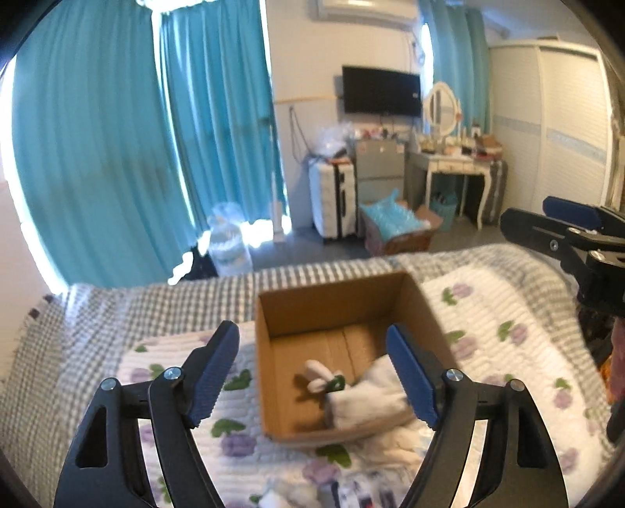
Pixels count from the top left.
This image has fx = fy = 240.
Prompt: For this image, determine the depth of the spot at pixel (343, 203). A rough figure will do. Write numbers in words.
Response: One hundred seventy-three centimetres.

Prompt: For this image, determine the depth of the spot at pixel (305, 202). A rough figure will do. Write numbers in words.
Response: Two hundred eleven centimetres.

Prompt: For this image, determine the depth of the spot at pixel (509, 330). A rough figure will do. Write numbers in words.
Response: Thirty-one centimetres.

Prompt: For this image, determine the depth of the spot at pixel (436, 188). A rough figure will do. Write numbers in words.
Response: One hundred ninety-eight centimetres.

